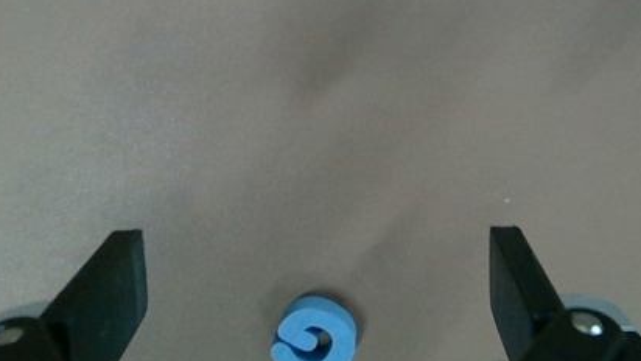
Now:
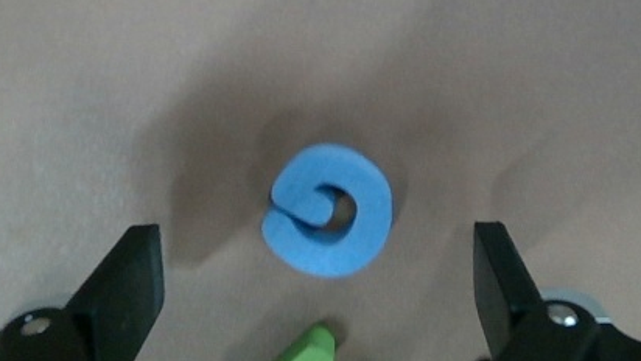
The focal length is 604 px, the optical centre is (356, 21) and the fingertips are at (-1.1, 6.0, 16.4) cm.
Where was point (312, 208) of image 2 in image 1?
[303, 340]
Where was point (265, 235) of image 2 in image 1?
[272, 356]
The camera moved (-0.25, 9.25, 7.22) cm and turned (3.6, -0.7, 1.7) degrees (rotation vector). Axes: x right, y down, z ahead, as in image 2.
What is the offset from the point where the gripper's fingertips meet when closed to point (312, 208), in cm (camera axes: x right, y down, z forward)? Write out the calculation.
In image 1: (303, 340)
Lens distortion: small
With the camera's turn undone = (303, 340) rotated by (-3.6, 0.7, -1.7) degrees = (319, 391)
Disparity in y = 391 − 208 = 183 px
Pixels from centre = 391 − 21 = 370 px
Depth = (focal length × move down − pixels from centre × move ahead) / disparity = (604 × 9.25 − 370 × 7.22) / 183 = (5587 − 2671.4) / 183 = 2915.6 / 183 = 15.9 cm
Right of the camera = (x − centre x) × depth / focal length = (312 − 356) × 15.9 / 604 = -1.2 cm
Down from the camera = (y − centre y) × depth / focal length = (208 − 21) × 15.9 / 604 = 4.9 cm
From the fingertips = (right, down, depth) − fingertips = (-1.2, 4.9, 15.9) − (-1.1, 6.0, 16.4) = (-0.1, -1.1, -0.5) cm
Would closing now pinch that exact spot? maybe
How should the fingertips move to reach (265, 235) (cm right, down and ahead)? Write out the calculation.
In image 1: (272, 356)
Lens distortion: small
With the camera's turn undone = (272, 356) rotated by (-3.6, 0.7, -1.7) degrees = (287, 409)
Disparity in y = 409 − 235 = 174 px
Pixels from centre = 409 − 21 = 388 px
Depth = (focal length × move down − pixels from centre × move ahead) / disparity = (604 × 9.25 − 388 × 7.22) / 174 = (5587 − 2801.36) / 174 = 2785.64 / 174 = 16.0 cm
Right of the camera = (x − centre x) × depth / focal length = (265 − 356) × 16.0 / 604 = -2.4 cm
Down from the camera = (y − centre y) × depth / focal length = (235 − 21) × 16.0 / 604 = 5.7 cm
From the fingertips = (right, down, depth) − fingertips = (-2.4, 5.7, 16.0) − (-1.1, 6.0, 16.4) = (-1.3, -0.3, -0.4) cm
Would closing now pinch that exact spot? yes
